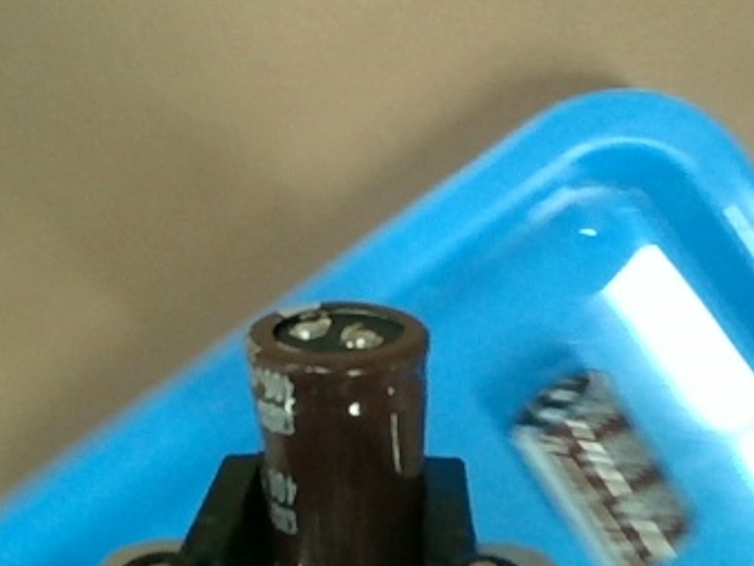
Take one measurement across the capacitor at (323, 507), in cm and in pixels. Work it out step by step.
Real span: about 2.4 cm
Opposite edges: (268, 507), (423, 507)
Span in pixels = 423 - 268 = 155 px
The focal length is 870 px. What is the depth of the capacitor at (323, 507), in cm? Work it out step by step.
Distance = focal length * real span / span in pixels = 870 * 2.4 / 155 = 13.5 cm
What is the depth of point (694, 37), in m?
0.24
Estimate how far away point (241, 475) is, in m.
0.15
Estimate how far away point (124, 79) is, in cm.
24.4
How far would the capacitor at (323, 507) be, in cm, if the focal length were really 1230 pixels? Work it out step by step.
Distance = focal length * real span / span in pixels = 1230 * 2.4 / 155 = 19.0 cm
